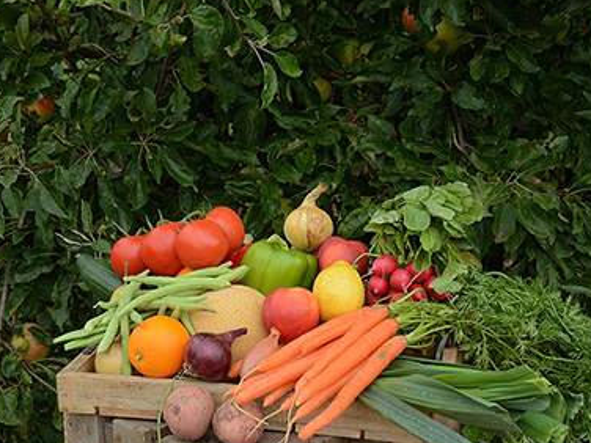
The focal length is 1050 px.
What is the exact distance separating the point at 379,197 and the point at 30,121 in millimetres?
1028

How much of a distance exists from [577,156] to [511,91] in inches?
10.5

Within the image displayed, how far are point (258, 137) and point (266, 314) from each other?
89 centimetres

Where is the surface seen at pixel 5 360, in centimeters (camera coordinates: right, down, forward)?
(-80, 38, 285)

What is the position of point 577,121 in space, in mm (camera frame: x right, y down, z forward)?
(806, -286, 3044)

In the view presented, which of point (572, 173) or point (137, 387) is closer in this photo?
point (137, 387)

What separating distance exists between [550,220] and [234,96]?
887mm

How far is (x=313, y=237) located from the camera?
239 centimetres

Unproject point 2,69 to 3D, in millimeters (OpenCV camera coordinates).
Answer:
(-780, -404, 2758)

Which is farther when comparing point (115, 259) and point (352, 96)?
point (352, 96)

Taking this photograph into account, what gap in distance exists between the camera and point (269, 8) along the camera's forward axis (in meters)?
2.97

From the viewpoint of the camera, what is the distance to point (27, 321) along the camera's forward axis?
9.92 feet

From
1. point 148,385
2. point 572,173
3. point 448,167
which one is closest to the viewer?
point 148,385

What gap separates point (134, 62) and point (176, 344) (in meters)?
0.83

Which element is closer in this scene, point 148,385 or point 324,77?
point 148,385

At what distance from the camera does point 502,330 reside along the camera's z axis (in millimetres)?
2109

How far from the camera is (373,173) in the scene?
2.90 metres

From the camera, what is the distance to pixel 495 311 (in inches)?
84.7

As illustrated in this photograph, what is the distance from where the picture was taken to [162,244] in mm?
2327

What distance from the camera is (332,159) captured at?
2.95 m

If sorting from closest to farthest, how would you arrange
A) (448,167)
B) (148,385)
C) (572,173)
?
(148,385) → (448,167) → (572,173)

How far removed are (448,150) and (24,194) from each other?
1156mm

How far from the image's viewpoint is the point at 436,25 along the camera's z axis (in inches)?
110
